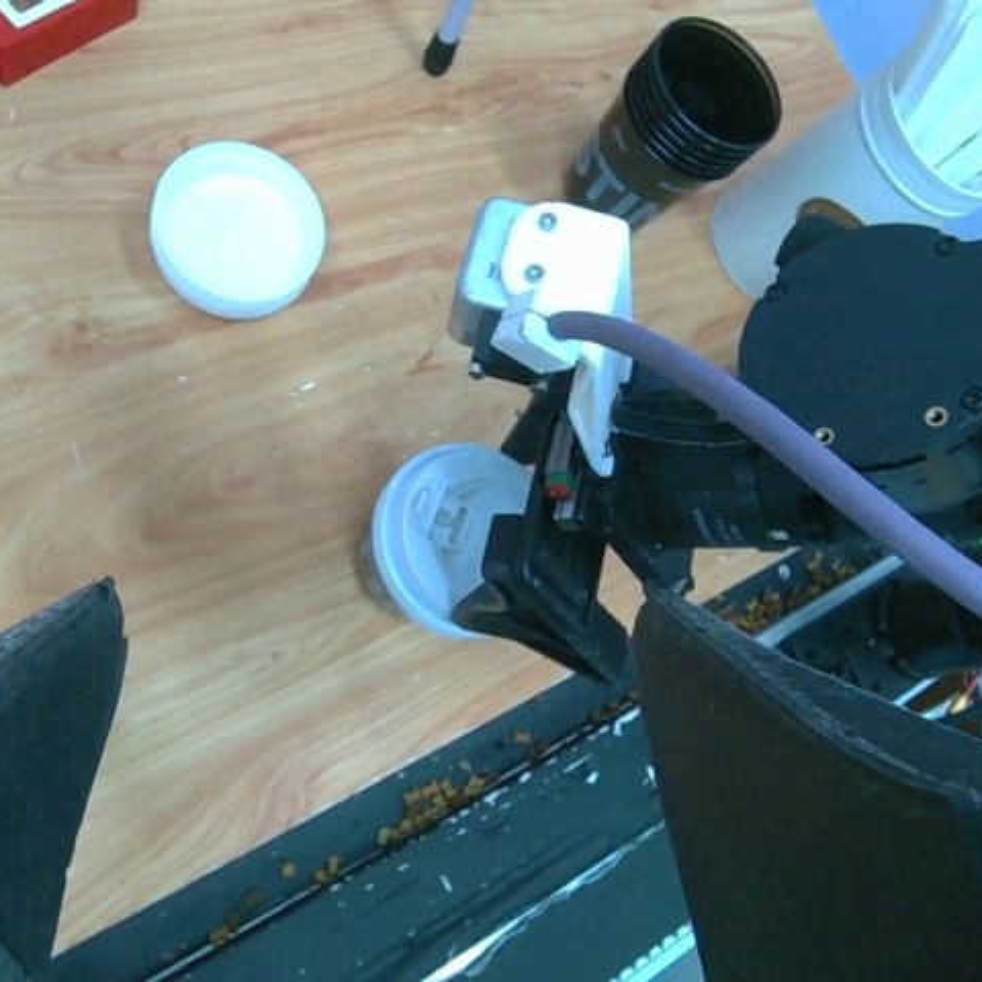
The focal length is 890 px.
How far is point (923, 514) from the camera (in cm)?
21.9
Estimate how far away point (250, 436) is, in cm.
48.3
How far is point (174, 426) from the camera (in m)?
0.47
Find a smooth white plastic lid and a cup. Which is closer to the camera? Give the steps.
Smooth white plastic lid: at (234, 224), depth ≈ 48.4 cm
Cup: at (692, 117), depth ≈ 54.1 cm
Depths: 48.4 < 54.1
Closer to the camera: smooth white plastic lid
